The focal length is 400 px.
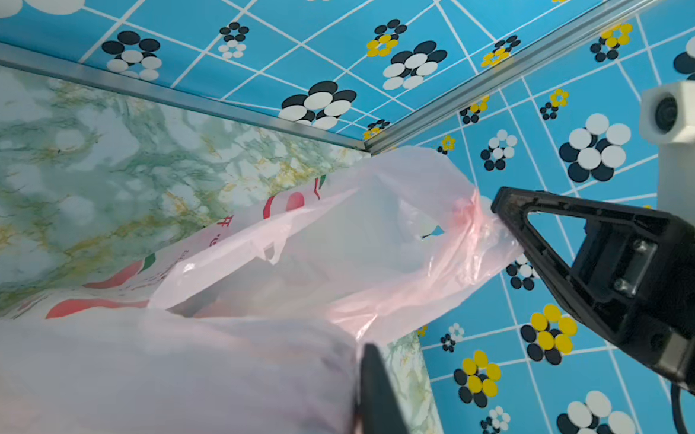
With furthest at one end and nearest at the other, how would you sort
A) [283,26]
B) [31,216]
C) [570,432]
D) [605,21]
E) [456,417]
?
[456,417]
[570,432]
[605,21]
[283,26]
[31,216]

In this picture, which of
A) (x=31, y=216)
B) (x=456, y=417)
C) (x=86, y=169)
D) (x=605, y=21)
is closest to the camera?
(x=31, y=216)

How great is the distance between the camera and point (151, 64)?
1.704 ft

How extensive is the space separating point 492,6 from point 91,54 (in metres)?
0.580

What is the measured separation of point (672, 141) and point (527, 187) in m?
0.577

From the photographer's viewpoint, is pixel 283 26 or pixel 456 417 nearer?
pixel 283 26

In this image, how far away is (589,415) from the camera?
2.414 ft

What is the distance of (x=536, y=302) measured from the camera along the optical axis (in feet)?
2.533

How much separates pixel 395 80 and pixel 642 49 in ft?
1.393

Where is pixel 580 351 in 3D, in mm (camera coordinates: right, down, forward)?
(399, 208, 737)

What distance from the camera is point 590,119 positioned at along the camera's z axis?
705 mm

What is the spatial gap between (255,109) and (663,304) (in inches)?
24.63

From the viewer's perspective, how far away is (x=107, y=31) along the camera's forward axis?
0.447 meters

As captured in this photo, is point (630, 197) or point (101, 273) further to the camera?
point (630, 197)

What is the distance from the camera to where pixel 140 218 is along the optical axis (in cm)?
47.5

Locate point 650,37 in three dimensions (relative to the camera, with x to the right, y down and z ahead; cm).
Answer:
(52.0, -29.0, 64.6)

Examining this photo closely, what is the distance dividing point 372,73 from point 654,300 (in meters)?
0.567

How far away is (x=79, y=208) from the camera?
1.398ft

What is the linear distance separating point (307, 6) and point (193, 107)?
0.230 metres

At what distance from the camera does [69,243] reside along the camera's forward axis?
0.413m

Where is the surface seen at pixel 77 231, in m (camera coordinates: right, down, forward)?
(-0.281, 0.011, 0.421)

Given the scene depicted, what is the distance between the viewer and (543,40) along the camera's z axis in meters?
0.719

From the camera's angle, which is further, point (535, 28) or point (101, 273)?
point (535, 28)
